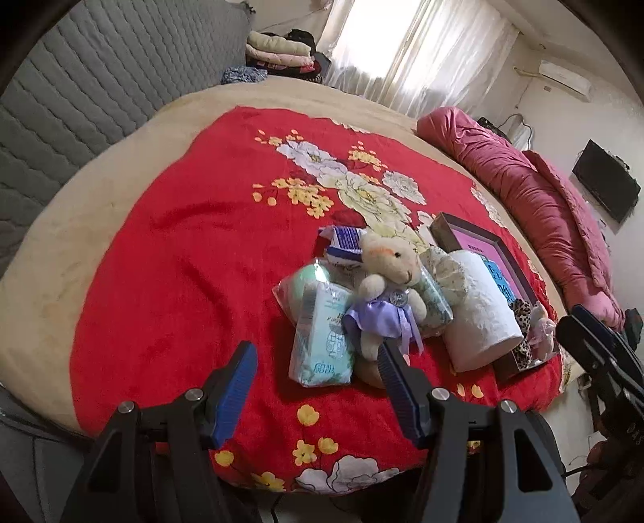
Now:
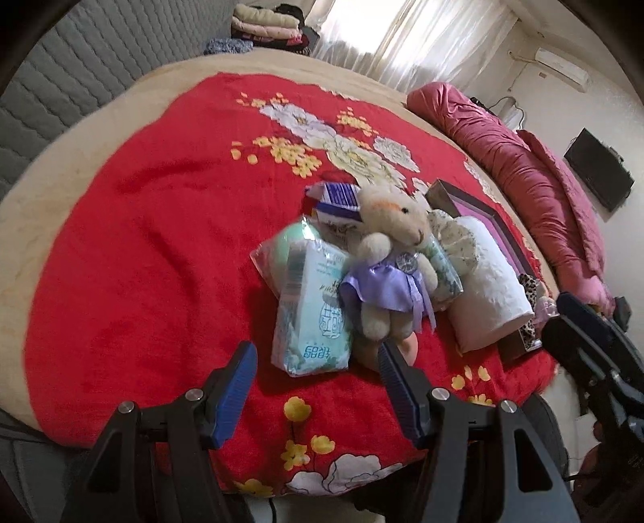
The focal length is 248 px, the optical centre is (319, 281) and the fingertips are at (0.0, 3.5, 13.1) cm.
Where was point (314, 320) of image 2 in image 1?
[322, 344]
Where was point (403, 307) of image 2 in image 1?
[394, 334]
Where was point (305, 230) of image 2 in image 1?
[317, 271]
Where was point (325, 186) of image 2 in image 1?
[334, 230]
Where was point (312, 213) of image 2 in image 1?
[324, 255]
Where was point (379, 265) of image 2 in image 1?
[375, 300]
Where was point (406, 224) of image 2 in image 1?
[397, 267]
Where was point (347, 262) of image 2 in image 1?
[350, 298]
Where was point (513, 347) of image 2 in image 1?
[508, 367]
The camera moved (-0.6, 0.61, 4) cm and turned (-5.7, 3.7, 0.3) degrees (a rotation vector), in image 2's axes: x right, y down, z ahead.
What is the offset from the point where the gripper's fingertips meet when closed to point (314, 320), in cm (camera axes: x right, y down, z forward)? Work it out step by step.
Match in image 1: (322, 344)
Lens distortion: small
Corrected for the turn = (322, 344) rotated by (5.7, -3.7, -0.3) degrees = (306, 318)
Disparity in x = 306 − 314 = -8 px, too small to triangulate
Estimated depth ≈ 13.2 cm
Right of the camera = (x − centre x) × depth / focal length = (314 − 319) × 13.2 / 248 = -0.3 cm
Down from the camera = (y − centre y) × depth / focal length = (320 − 281) × 13.2 / 248 = 2.1 cm
Offset = (right, down, depth) − fingertips = (-0.3, 2.1, 13.2) − (0.0, 3.5, 13.1) = (-0.3, -1.4, 0.1) cm
Between the fingers? maybe
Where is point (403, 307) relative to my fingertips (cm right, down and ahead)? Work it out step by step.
Match in image 1: (394, 334)
Lens distortion: small
Corrected for the turn = (394, 334) rotated by (5.7, -3.7, -0.3) degrees = (376, 308)
Disparity in x = 376 − 403 = -27 px
Pixels from centre = 376 − 319 = 57 px
Depth = (focal length × move right − pixels from centre × move ahead) / disparity = (248 × (-0.6) − 57 × 4) / (-27) = (-148.8 − 228) / (-27) = -376.8 / (-27) = 14.0 cm
Right of the camera ≈ 5.0 cm
Down from the camera ≈ 1.5 cm
Offset = (right, down, depth) − fingertips = (5.0, 1.5, 14.0) − (0.0, 3.5, 13.1) = (5.0, -2.0, 0.9) cm
Between the fingers? no
